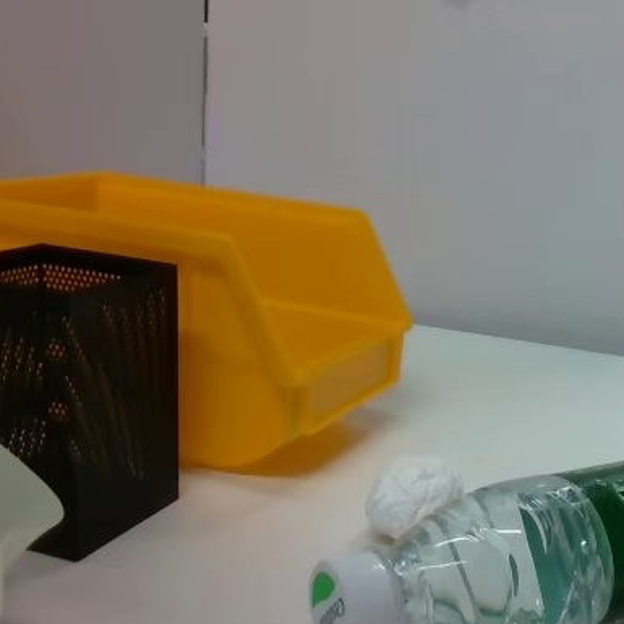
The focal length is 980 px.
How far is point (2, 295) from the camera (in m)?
0.37
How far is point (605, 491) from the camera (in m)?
0.36
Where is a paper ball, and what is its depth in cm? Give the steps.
Position in the image: (410, 491)
Endpoints: (368, 518), (449, 464)
Size in pixels = √((449 − 368)² + (518 − 464)²) = 97 px
Actual size ≈ 4.2 cm
Distance from the camera = focal length × actual size / size in pixels = 980 × 4.2 / 97 = 42.4 cm
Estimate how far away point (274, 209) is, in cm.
57.0
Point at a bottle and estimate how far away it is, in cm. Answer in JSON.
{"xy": [559, 543], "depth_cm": 33.5}
